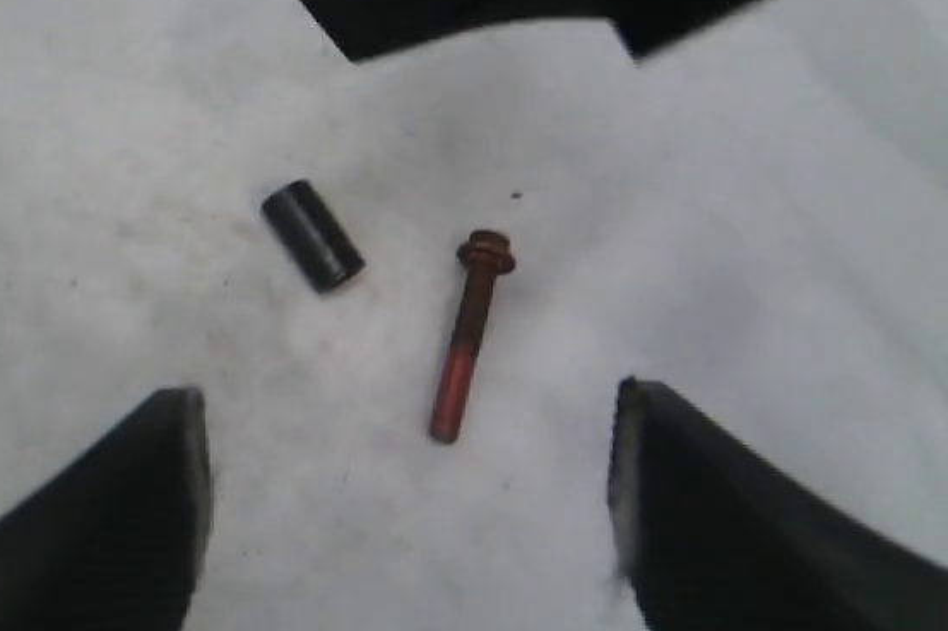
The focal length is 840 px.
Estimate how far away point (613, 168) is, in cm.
32.5
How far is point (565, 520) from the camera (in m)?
0.256
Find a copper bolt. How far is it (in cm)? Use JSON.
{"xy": [486, 255], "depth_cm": 26.4}
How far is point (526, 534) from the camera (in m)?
0.249
